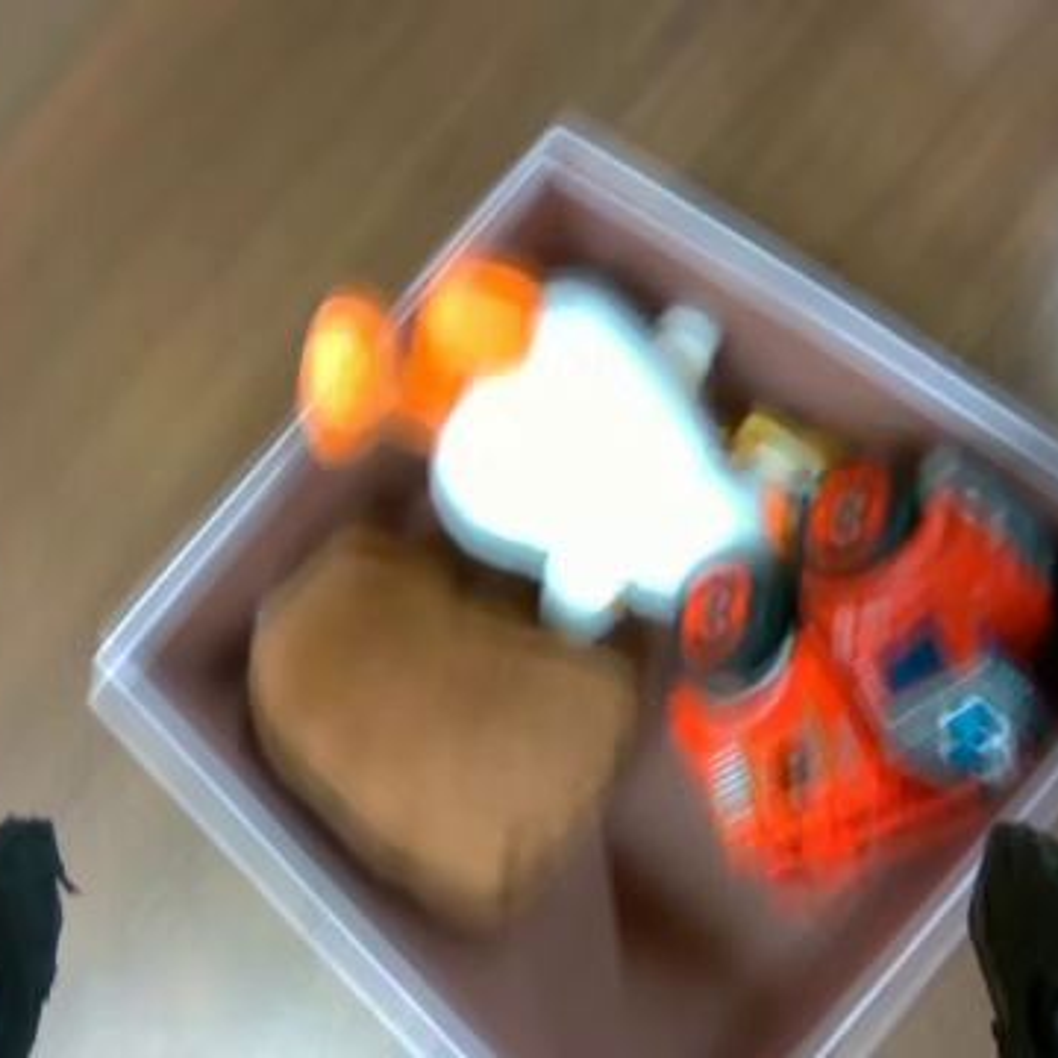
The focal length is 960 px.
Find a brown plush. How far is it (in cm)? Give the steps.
Location: (445, 721)
Edge pixels: (256, 639), (593, 820)
Apparent size = sqrt((593 - 256)^2 + (820 - 639)^2) = 383 px
True size ≈ 10.2 cm
Depth = focal length * true size / apparent size = 960 * 10.2 / 383 = 25.6 cm
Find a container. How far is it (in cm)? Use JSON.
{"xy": [653, 965], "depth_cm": 28.9}
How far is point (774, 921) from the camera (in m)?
0.28
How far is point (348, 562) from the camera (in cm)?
26.1
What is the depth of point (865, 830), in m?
0.23
